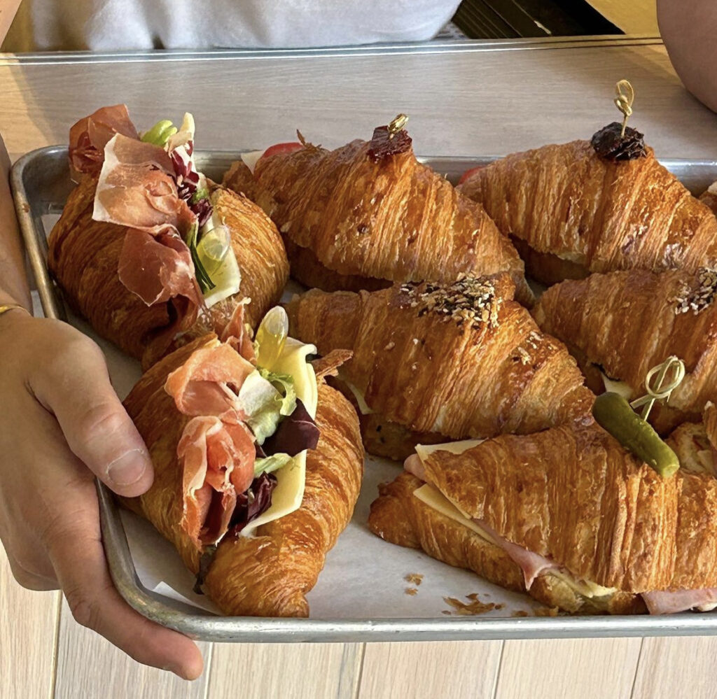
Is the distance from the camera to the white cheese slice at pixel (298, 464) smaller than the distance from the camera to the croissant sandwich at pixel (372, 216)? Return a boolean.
true
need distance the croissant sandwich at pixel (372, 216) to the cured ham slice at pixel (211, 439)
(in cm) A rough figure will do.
20 cm
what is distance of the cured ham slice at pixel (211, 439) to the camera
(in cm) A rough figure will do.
58 cm
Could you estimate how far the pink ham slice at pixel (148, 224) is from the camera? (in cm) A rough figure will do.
67 cm
